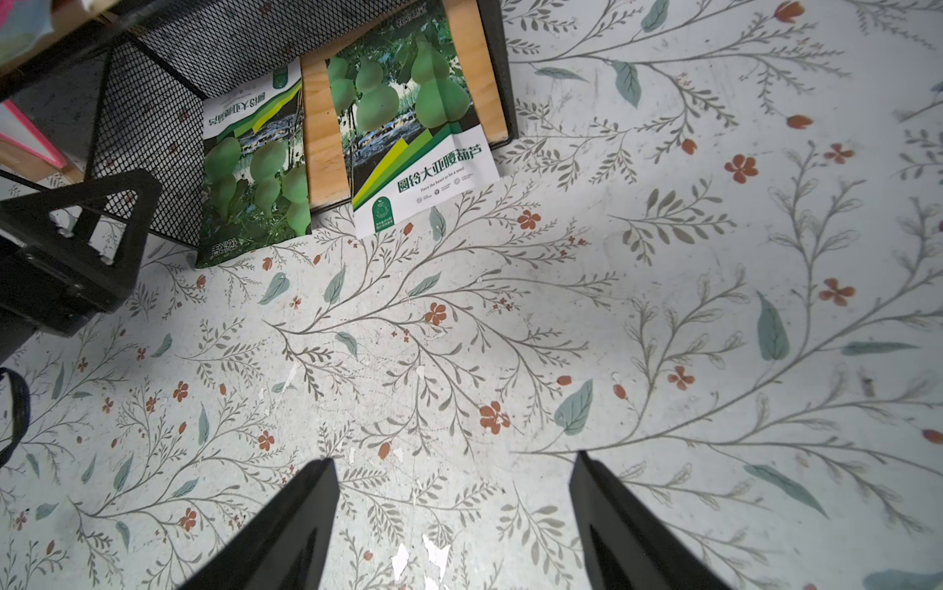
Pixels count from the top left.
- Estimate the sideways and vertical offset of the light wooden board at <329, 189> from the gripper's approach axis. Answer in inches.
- 4.3 in left; 1.3 in up
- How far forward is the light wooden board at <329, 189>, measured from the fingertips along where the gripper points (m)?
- ~0.220 m
